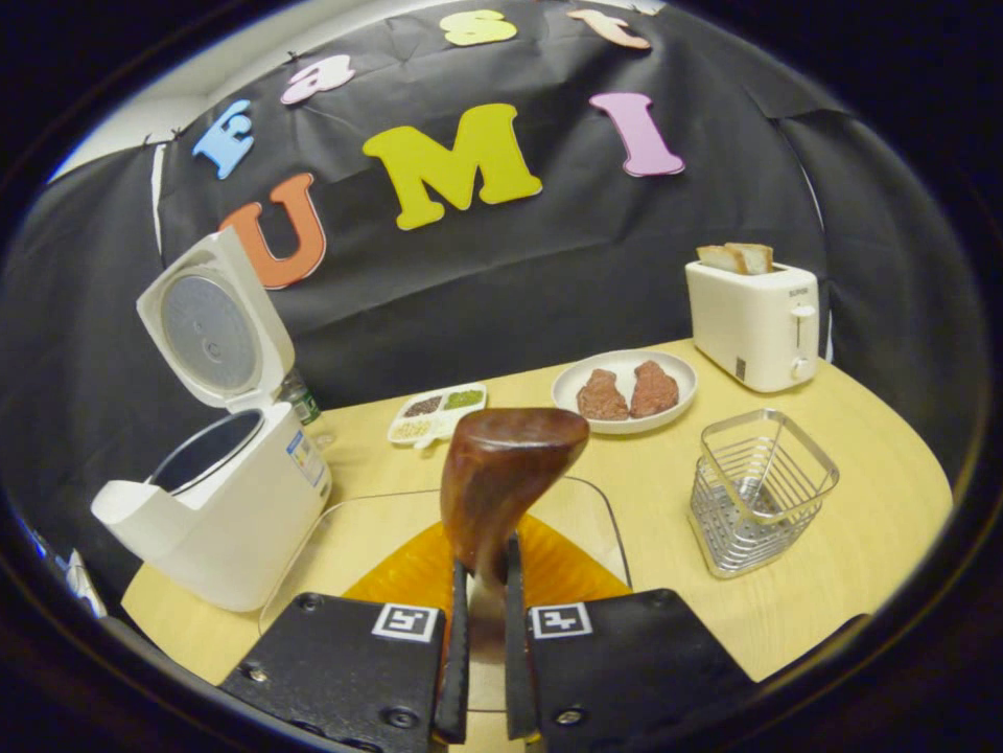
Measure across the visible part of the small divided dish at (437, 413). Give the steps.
True size ≈ 18.6 cm
Edge pixels: (387, 434), (487, 396)
Size in the image = sqrt((487 - 387)^2 + (434 - 396)^2) = 107 px
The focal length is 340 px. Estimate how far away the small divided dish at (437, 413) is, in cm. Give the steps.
Distance = focal length * true size / size in the image = 340 * 18.6 / 107 = 59.1 cm
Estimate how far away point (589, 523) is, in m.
0.279
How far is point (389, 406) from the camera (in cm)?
67.6
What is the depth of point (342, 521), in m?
0.359
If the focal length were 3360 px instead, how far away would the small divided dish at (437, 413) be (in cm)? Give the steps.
Distance = focal length * true size / size in the image = 3360 * 18.6 / 107 = 584.1 cm
